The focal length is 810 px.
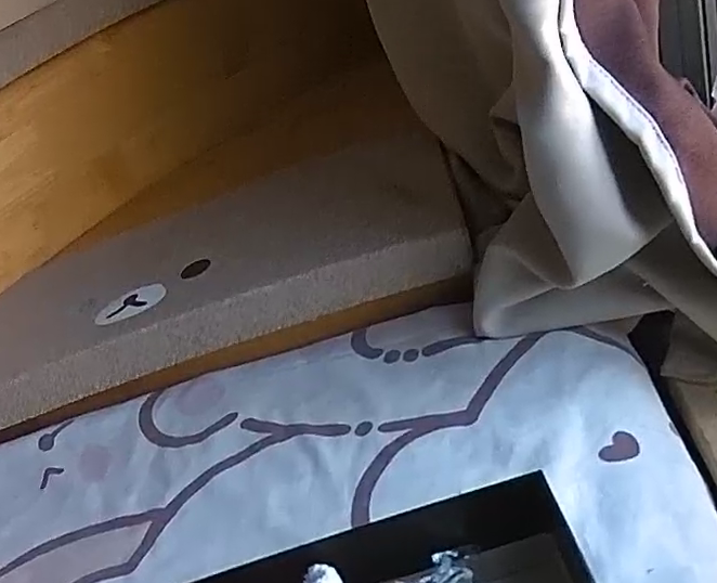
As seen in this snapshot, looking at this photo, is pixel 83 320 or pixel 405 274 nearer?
pixel 405 274

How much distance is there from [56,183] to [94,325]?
0.821 ft

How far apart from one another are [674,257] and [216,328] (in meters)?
0.342

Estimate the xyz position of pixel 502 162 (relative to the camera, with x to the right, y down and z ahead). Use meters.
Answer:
(0.114, -0.108, 0.652)

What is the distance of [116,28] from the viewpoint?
82.6cm

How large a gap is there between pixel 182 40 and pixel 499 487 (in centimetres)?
70.4

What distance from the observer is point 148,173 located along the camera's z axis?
2.968 feet

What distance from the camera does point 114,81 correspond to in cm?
84.3

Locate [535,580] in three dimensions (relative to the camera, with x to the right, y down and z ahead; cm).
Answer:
(8.4, 13.9, 36.3)

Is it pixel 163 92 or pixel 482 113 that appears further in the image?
pixel 163 92

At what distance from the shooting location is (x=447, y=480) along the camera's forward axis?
469 millimetres

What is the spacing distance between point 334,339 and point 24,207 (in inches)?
15.87

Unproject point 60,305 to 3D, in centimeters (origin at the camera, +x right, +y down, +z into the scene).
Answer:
(-27.9, 0.1, 71.7)

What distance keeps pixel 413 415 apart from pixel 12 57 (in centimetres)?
55.3

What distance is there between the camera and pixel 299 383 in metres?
0.602

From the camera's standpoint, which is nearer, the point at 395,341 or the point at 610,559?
the point at 610,559

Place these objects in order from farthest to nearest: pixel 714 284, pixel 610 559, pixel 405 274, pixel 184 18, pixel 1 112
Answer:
pixel 184 18 > pixel 1 112 > pixel 405 274 > pixel 714 284 > pixel 610 559

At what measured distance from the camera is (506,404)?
20.21 inches

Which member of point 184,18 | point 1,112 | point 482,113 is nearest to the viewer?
point 482,113

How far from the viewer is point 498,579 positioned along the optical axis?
36.9 centimetres

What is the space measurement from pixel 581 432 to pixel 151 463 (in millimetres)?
314

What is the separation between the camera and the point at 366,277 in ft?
1.982

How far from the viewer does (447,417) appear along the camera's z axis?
51.9cm
